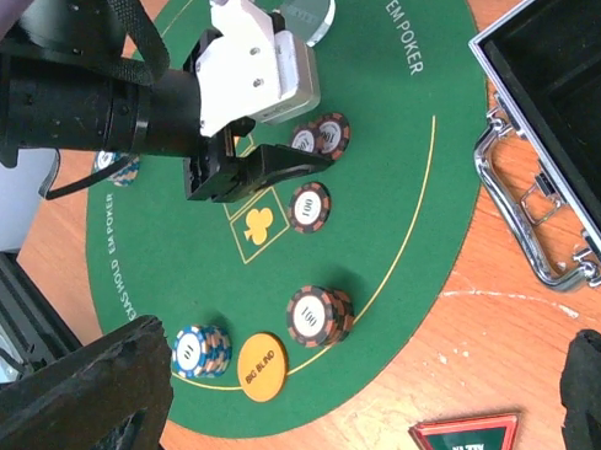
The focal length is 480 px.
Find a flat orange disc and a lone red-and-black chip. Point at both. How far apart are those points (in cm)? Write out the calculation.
Flat orange disc: pixel (262, 364), depth ≈ 36.4 cm
Lone red-and-black chip: pixel (309, 207), depth ≈ 37.3 cm
Offset in the image plane ≈ 12.4 cm
Depth offset = 37.3 − 36.4 = 0.9 cm
Distance = √(offset in the image plane² + depth offset²) = √(12.4² + 0.9²) = 12.4 cm
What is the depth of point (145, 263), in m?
0.479
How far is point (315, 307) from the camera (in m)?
0.320
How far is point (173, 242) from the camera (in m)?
0.461
